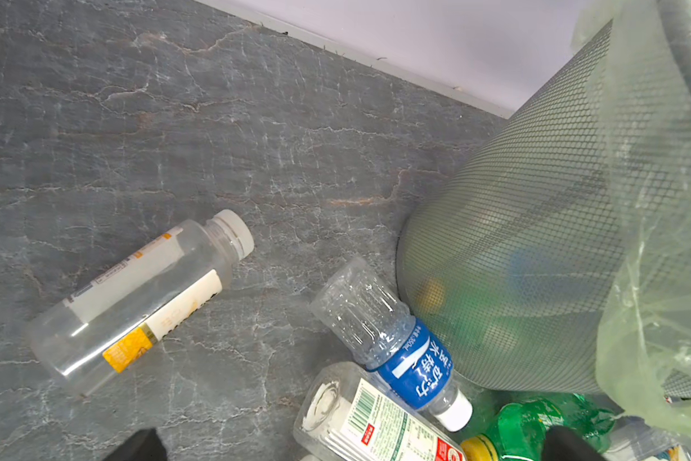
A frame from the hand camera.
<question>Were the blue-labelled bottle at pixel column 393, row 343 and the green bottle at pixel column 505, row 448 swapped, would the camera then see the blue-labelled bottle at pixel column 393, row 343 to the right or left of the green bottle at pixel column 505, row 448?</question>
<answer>right</answer>
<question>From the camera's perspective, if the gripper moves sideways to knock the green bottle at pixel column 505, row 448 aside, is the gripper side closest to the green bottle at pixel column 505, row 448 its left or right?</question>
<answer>right</answer>
